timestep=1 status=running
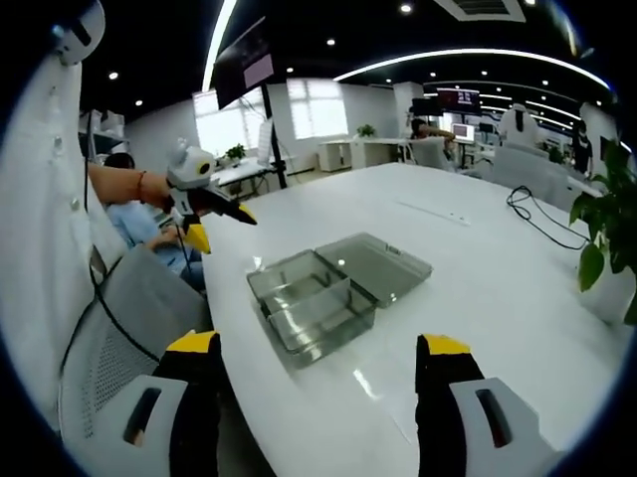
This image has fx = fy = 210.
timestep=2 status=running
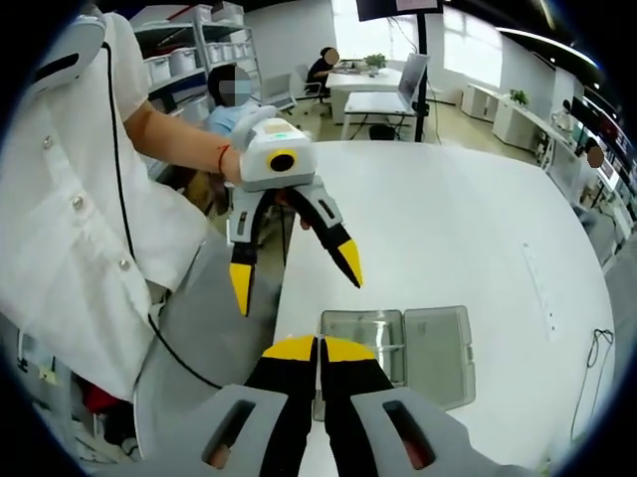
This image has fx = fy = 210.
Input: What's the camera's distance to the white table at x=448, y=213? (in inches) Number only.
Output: 16.9
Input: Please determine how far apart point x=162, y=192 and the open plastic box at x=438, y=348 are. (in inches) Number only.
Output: 17.1
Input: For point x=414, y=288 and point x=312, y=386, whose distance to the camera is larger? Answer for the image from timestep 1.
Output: point x=414, y=288
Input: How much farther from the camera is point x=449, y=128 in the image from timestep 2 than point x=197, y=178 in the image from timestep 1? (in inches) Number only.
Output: 82.4
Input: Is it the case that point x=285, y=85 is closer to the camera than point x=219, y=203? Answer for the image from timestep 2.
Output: No
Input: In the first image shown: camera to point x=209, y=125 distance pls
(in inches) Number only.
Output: 151.8
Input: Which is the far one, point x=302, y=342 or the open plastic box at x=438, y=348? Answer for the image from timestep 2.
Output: open plastic box at x=438, y=348
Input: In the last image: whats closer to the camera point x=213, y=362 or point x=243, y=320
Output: point x=213, y=362
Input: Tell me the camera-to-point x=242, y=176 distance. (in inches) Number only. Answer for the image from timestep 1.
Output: 34.3
